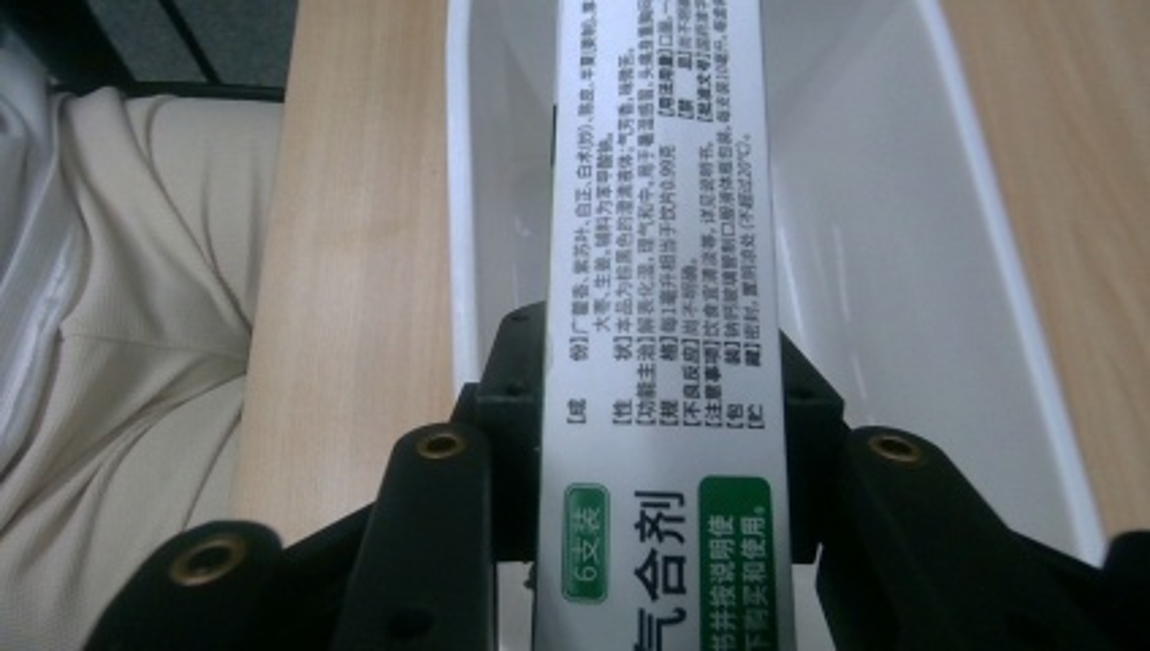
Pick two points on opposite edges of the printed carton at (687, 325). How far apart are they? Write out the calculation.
Real span: about 2.9 cm
Endpoints: (549, 325), (777, 325)
Span in pixels = 777 - 549 = 228 px
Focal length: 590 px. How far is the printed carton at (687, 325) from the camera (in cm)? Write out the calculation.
Depth = focal length * real span / span in pixels = 590 * 2.9 / 228 = 7.5 cm
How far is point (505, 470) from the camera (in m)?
0.079
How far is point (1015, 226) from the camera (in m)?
0.341
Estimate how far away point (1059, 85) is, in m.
0.372
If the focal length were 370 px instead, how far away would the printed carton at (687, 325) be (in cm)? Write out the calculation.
Depth = focal length * real span / span in pixels = 370 * 2.9 / 228 = 4.7 cm
